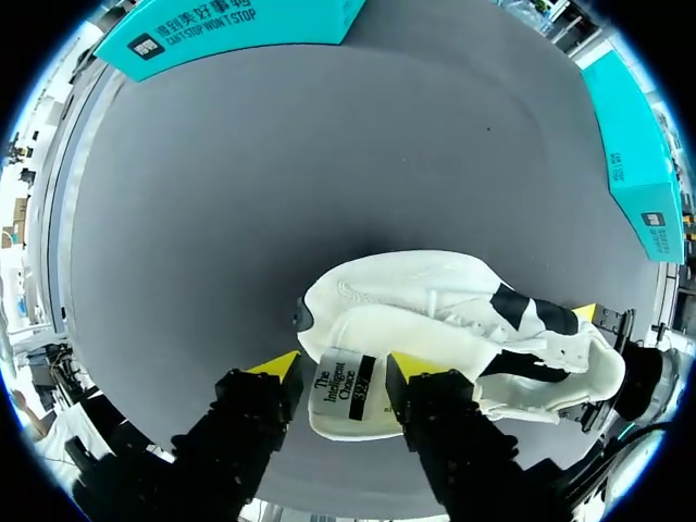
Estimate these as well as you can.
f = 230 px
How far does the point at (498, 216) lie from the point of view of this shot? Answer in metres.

0.166 metres.

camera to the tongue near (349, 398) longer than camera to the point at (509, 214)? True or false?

False.

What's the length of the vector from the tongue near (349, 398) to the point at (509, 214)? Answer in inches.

7.7 inches.

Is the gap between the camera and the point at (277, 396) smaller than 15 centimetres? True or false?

True.

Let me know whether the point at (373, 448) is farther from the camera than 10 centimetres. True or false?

True.

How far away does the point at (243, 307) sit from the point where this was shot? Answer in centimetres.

18.3 centimetres.

